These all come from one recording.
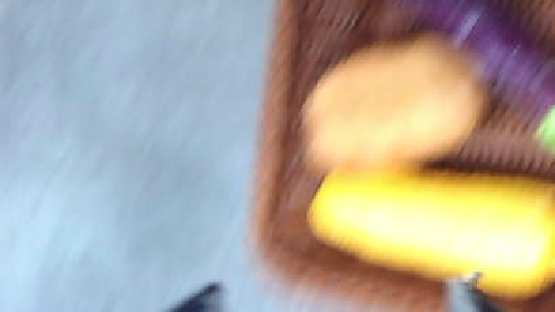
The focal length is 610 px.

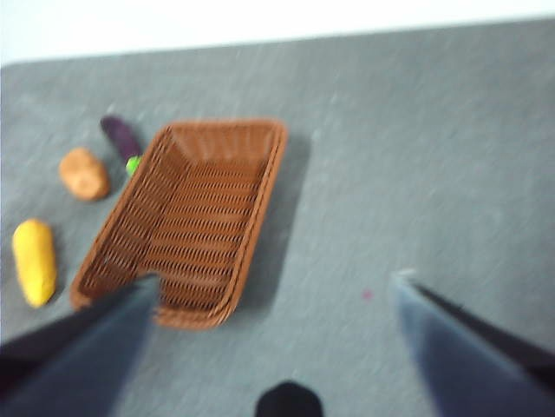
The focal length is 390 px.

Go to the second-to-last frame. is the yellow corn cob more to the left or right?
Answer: Right.
